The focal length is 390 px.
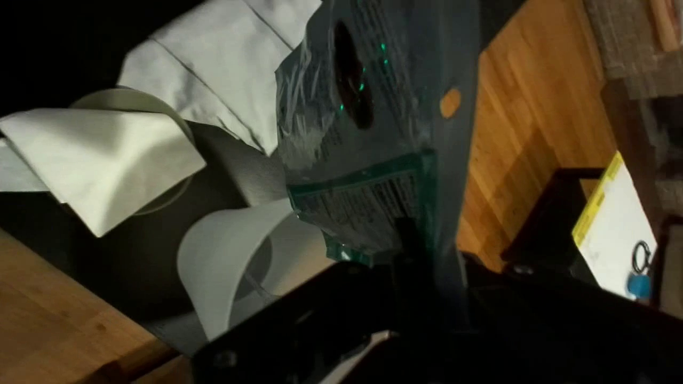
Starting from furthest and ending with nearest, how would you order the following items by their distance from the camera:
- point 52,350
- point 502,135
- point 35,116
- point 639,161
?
1. point 639,161
2. point 502,135
3. point 52,350
4. point 35,116

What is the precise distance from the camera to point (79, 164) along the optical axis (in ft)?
1.500

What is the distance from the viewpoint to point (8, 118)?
41.4cm

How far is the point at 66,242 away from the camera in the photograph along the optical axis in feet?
1.711

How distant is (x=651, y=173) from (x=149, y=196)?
3846 mm

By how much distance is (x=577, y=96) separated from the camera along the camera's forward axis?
2828 millimetres

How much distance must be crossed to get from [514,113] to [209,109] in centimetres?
224.5

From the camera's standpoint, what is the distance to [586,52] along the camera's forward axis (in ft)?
9.357

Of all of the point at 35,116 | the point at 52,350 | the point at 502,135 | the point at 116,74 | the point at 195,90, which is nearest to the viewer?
the point at 35,116

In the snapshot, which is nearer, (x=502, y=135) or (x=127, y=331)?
(x=127, y=331)

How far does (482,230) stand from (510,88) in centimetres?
88.4

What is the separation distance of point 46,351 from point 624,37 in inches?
133.48

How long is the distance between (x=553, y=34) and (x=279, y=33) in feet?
8.503

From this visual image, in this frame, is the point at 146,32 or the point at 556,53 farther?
the point at 556,53

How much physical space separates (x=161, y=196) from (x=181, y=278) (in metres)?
0.122

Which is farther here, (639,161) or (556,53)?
(639,161)

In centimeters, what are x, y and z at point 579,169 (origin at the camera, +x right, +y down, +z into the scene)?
(171.3, -17.7, 285.4)

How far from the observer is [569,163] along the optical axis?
285.2cm

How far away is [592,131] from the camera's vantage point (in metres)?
3.005

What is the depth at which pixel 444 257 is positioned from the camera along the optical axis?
0.400 feet

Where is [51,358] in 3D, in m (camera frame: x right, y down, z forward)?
(-0.850, 0.478, 1.138)

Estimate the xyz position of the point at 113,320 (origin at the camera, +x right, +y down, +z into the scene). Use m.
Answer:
(-0.715, 0.392, 1.216)

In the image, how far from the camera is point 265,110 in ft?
2.136
